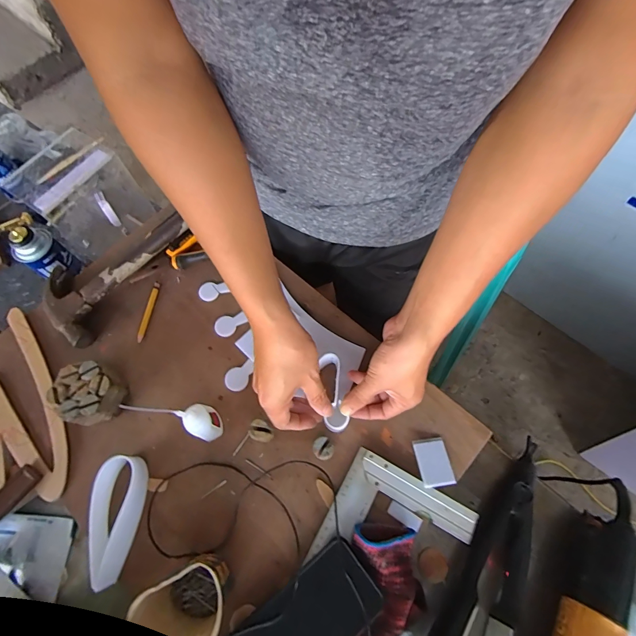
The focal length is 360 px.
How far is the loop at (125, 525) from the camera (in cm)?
42.0
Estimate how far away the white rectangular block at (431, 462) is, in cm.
44.6
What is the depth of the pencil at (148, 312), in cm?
53.7
